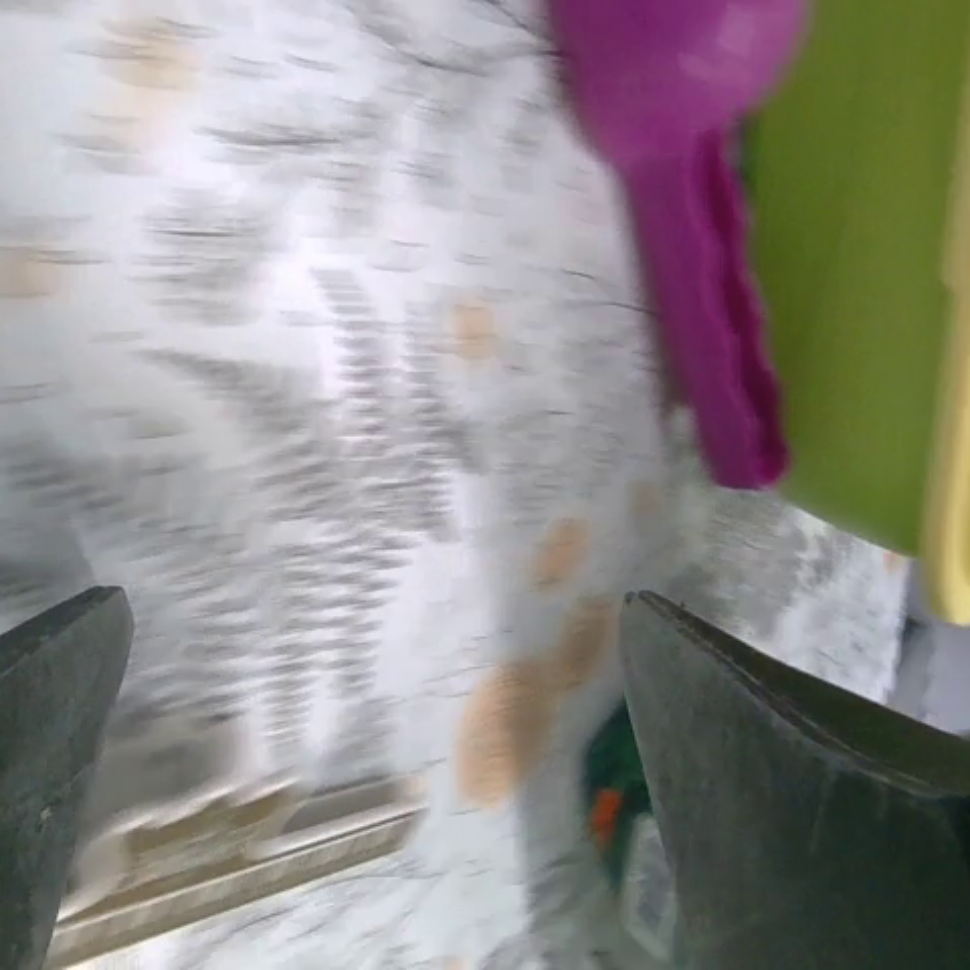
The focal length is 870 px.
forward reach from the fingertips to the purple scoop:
12.5 cm
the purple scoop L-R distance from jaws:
Right by 7.0 cm
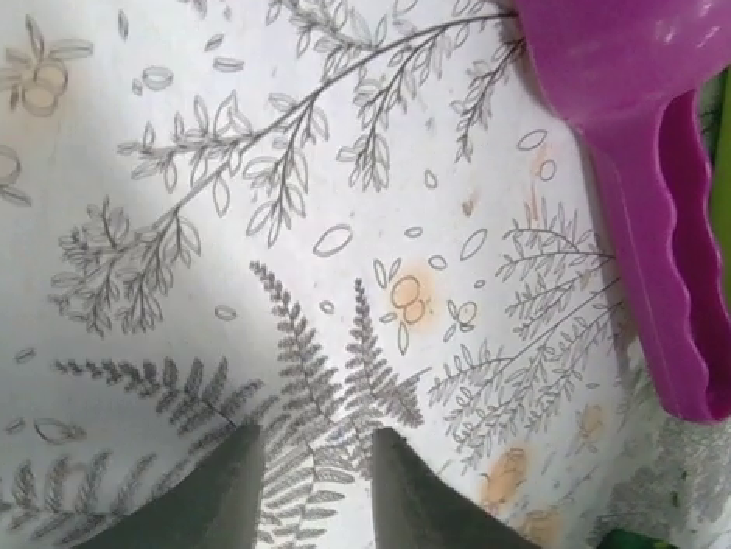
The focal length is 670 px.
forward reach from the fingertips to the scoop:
6.5 cm
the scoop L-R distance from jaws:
Right by 7.0 cm
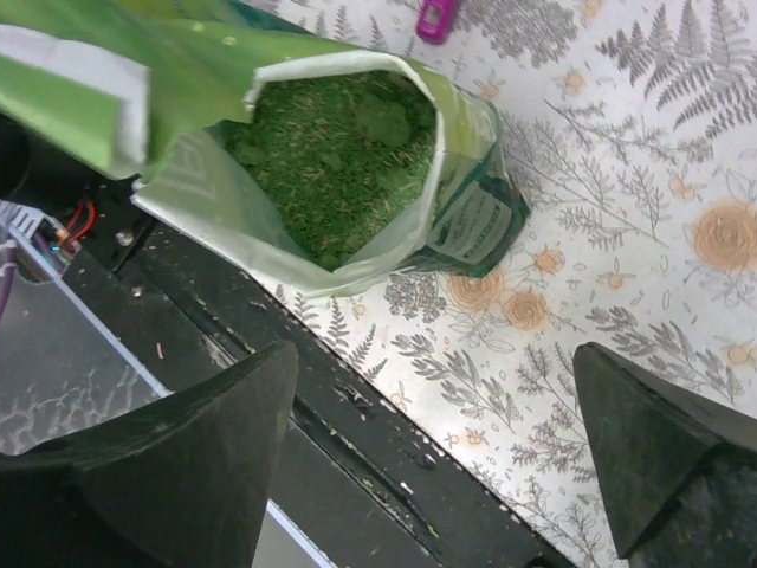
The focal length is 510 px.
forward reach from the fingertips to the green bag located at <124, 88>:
4.4 cm
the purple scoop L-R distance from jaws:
Left by 0.2 cm
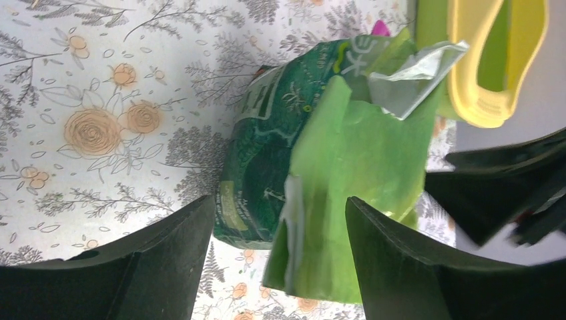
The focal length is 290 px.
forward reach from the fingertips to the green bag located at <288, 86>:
11.4 cm
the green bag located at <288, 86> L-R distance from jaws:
Right by 0.5 cm
